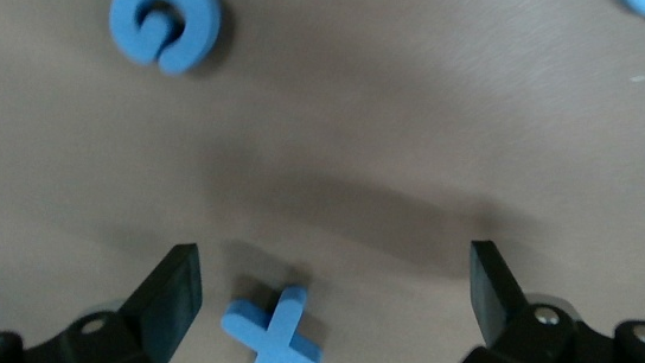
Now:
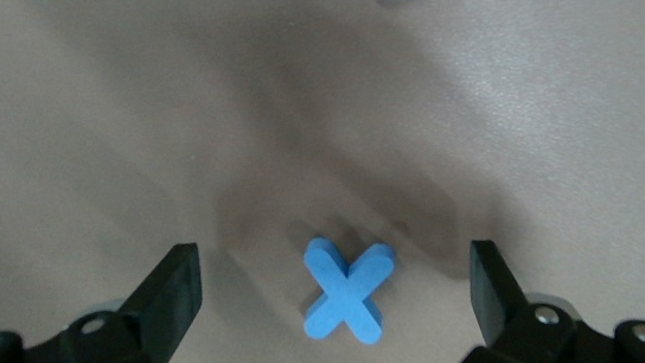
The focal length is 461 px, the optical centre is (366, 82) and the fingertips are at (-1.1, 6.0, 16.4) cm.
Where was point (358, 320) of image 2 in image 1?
[294, 362]
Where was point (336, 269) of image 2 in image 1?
[254, 326]
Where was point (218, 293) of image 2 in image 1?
out of view
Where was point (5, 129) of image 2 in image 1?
out of view
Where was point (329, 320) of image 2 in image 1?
out of view
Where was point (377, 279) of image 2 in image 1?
[293, 323]
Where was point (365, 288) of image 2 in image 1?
[286, 334]
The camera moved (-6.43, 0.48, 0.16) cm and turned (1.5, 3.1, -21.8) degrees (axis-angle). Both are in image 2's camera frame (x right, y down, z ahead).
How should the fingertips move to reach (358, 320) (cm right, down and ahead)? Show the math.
In image 1: (294, 362)
Lens distortion: small
Without the rotation = (294, 362) rotated by (-1.5, -3.1, 21.8) degrees = (163, 330)
Shift in x = 163 − 358 = -195 px
Pixels from centre = 163 − 366 = -203 px
Depth = (focal length × move right − pixels from centre × move ahead) ÷ shift = (461 × (-6.43) − (-203) × 0.16) ÷ (-195) = (-2964.23 − (-32.48)) ÷ (-195) = -2931.75 ÷ (-195) = 15.0 cm
Right of the camera = (x − centre x) × depth ÷ focal length = (358 − 366) × 15.0 ÷ 461 = -0.3 cm
Down from the camera = (y − centre y) × depth ÷ focal length = (320 − 82) × 15.0 ÷ 461 = 7.7 cm
From the fingertips = (right, down, depth) − fingertips = (-0.3, 7.7, 15.0) − (-1.1, 6.0, 16.4) = (0.8, 1.7, -1.4) cm
Would the fingertips close on that exact spot? maybe
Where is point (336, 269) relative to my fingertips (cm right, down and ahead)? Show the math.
In image 1: (254, 326)
Lens distortion: small
Without the rotation = (254, 326) rotated by (-1.5, -3.1, 21.8) degrees = (138, 280)
Shift in x = 138 − 336 = -198 px
Pixels from centre = 138 − 366 = -228 px
Depth = (focal length × move right − pixels from centre × move ahead) ÷ shift = (461 × (-6.43) − (-228) × 0.16) ÷ (-198) = (-2964.23 − (-36.48)) ÷ (-198) = -2927.75 ÷ (-198) = 14.8 cm
Right of the camera = (x − centre x) × depth ÷ focal length = (336 − 366) × 14.8 ÷ 461 = -1.0 cm
Down from the camera = (y − centre y) × depth ÷ focal length = (269 − 82) × 14.8 ÷ 461 = 6.0 cm
From the fingertips = (right, down, depth) − fingertips = (-1.0, 6.0, 14.8) − (-1.1, 6.0, 16.4) = (0.1, 0.0, -1.6) cm
Would the fingertips close on that exact spot? yes
